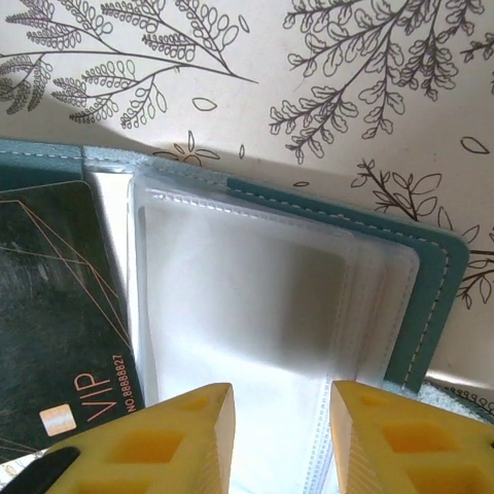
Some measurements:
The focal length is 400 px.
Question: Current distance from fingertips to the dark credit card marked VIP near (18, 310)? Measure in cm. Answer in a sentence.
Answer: Right now, the dark credit card marked VIP near (18, 310) is 7.7 centimeters from the gripper tips.

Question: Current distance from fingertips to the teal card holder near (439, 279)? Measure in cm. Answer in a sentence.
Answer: Right now, the teal card holder near (439, 279) is 4.5 centimeters from the gripper tips.

